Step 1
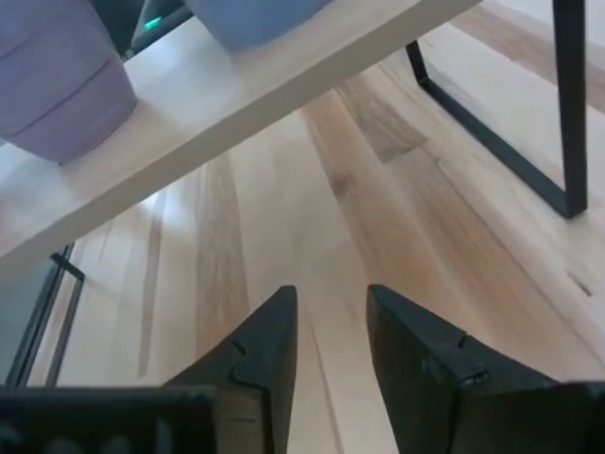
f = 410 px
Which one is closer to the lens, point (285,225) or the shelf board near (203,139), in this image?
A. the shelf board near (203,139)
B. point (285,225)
A
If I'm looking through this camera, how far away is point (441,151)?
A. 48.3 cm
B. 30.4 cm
B
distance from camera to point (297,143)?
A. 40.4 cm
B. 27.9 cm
A
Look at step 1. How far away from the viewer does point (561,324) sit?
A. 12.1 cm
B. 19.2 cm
B
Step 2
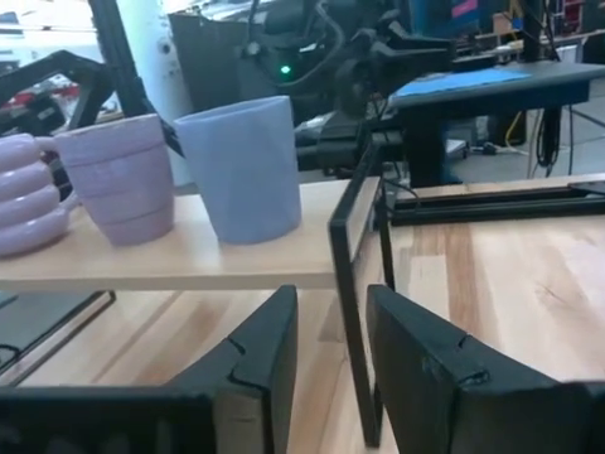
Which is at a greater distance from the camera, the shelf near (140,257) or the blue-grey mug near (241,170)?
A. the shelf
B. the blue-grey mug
A
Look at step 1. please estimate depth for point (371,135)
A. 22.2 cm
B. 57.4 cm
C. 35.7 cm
C
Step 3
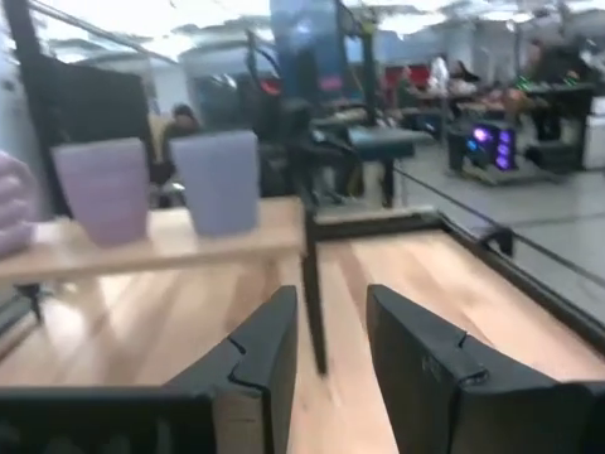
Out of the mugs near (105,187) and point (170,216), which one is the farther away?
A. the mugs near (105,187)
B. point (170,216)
B
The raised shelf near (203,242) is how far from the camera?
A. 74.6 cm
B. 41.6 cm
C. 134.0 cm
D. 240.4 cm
B
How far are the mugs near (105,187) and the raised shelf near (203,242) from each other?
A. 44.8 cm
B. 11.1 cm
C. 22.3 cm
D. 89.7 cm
B
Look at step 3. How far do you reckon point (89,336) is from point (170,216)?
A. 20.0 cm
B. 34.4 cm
A
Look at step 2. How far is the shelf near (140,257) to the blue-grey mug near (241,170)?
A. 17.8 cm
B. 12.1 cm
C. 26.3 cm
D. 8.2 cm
B
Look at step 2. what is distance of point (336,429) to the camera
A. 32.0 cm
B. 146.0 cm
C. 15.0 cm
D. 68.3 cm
A
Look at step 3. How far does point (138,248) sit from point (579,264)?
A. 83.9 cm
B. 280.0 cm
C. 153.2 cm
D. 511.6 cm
B
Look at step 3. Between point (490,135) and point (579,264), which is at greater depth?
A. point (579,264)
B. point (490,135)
B
